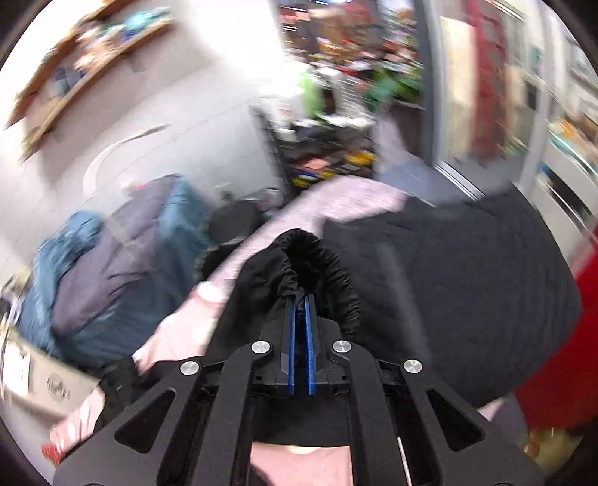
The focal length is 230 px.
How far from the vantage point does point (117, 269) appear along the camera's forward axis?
75.3cm

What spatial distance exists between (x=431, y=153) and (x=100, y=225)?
245.4 cm

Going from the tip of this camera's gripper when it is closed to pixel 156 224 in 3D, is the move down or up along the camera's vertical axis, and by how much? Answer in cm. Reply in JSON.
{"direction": "up", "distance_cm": 12.1}

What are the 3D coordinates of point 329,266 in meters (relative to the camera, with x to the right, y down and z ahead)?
(0.019, 0.013, 0.137)

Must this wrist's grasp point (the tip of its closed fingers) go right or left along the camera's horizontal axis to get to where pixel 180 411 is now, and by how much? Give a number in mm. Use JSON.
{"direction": "left", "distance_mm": 32}

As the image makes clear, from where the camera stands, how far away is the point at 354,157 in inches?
29.32

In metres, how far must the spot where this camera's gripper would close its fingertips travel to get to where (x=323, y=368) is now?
0.06

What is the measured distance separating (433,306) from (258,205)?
113.7cm

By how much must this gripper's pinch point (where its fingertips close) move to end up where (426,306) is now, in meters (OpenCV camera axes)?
(0.129, 0.027, 0.071)

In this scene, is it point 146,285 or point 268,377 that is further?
point 146,285

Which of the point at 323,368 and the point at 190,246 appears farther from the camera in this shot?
the point at 190,246

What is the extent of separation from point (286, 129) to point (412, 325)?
0.74 m

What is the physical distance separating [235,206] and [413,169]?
148.2cm

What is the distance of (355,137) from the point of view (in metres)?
0.70

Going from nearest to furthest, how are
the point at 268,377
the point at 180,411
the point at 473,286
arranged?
the point at 180,411 < the point at 268,377 < the point at 473,286

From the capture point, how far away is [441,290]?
0.675 ft

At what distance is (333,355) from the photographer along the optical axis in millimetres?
73

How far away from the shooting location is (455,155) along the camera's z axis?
1561 millimetres

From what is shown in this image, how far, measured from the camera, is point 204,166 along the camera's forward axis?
3.403 feet

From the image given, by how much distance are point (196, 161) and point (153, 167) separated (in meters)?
0.23

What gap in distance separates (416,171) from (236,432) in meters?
2.04

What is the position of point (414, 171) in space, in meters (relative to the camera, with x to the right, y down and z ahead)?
(0.989, -0.620, 1.697)

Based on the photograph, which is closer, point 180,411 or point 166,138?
point 180,411

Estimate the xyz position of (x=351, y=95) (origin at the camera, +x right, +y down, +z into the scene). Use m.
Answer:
(0.183, -0.510, 0.654)

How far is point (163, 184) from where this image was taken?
39.93 inches

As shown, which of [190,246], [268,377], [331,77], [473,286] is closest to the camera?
[268,377]

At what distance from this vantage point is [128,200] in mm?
990
